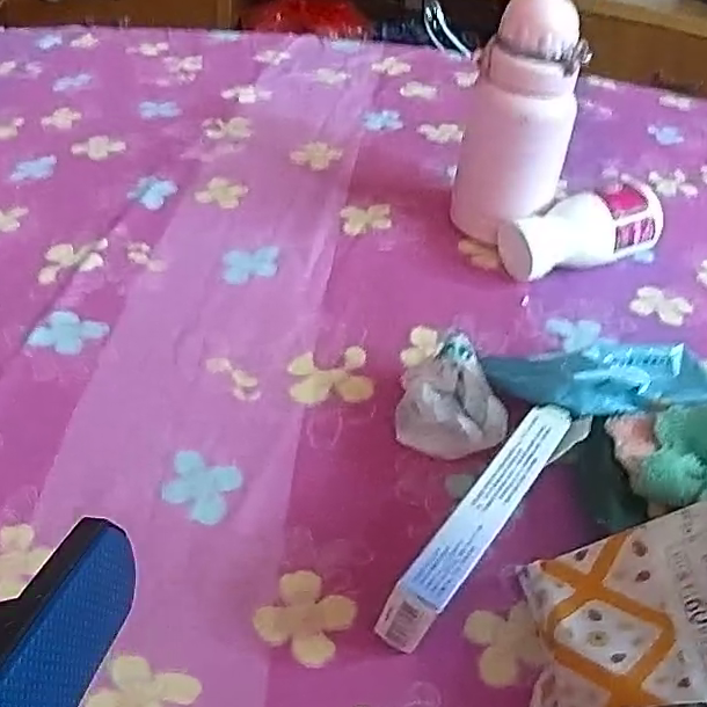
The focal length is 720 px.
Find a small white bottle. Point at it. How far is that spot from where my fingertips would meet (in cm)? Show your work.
Where the fingertips would meet: pixel (432, 522), depth ≈ 13.1 cm
Small white bottle: pixel (593, 228), depth ≈ 44.0 cm
Ahead = object depth - fingertip depth = 44.0 - 13.1 = 30.9 cm
Right of the fingertips ≈ 10.1 cm
Down from the fingertips ≈ -10.2 cm
Straight-line distance = √(ahead² + right² + down²) = √(30.9² + 10.1² + (-10.2)²) = 34.1 cm
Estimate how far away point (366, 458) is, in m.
0.33
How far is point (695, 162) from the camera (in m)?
0.63
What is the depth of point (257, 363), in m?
0.36
